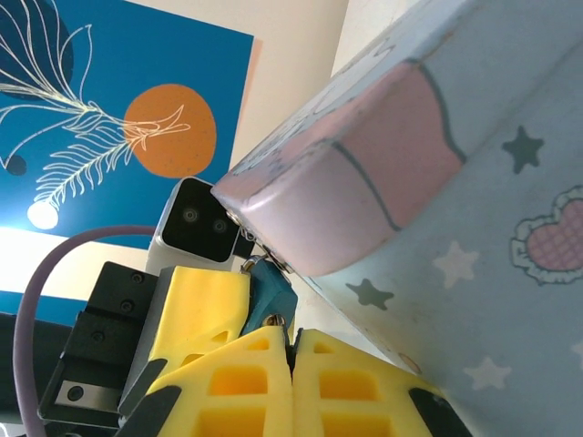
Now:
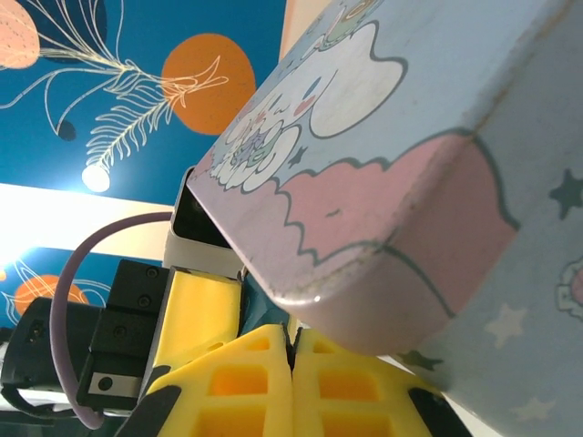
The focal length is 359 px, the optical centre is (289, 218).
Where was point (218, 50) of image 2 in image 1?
[182, 100]
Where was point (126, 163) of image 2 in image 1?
[77, 201]
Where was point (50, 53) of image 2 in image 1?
[9, 88]
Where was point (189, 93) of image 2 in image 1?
[150, 137]
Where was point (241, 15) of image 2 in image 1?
[207, 70]
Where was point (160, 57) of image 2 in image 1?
[125, 102]
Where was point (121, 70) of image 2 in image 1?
[83, 110]
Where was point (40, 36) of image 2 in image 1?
[1, 72]
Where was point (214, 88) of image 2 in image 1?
[176, 134]
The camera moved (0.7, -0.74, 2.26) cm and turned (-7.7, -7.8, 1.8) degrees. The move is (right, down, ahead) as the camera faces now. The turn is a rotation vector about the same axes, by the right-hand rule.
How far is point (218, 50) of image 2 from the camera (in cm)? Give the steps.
Same point in image 1: (182, 100)
Lens distortion: small
Corrected for the turn = (182, 100) rotated by (7.7, 7.8, -1.8) degrees = (225, 51)
Disparity in x = 225 - 218 = 7 px, too small to triangulate
Estimated depth ~ 57.8 cm
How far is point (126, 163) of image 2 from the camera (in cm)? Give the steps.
Same point in image 1: (77, 201)
Lens distortion: small
Corrected for the turn = (77, 201) rotated by (7.7, 7.8, -1.8) degrees = (135, 160)
Disparity in x = 135 - 126 = 9 px, too small to triangulate
Estimated depth ~ 64.7 cm
